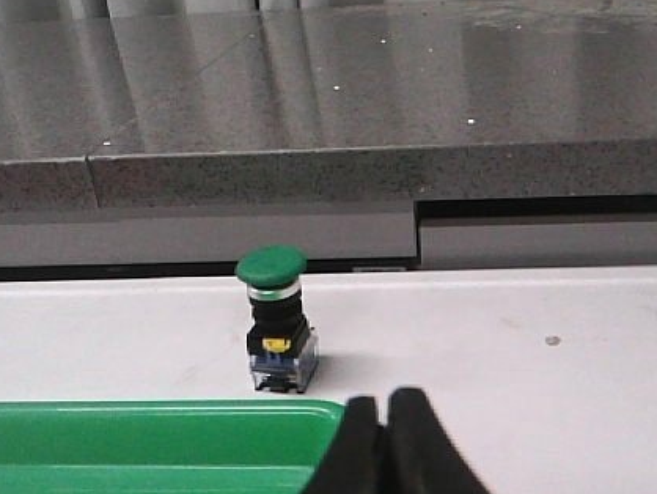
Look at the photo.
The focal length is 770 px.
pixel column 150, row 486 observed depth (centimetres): 38.7
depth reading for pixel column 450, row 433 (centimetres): 39.8
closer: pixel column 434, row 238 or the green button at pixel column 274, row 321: green button at pixel column 274, row 321
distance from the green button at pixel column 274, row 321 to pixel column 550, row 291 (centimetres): 20.1
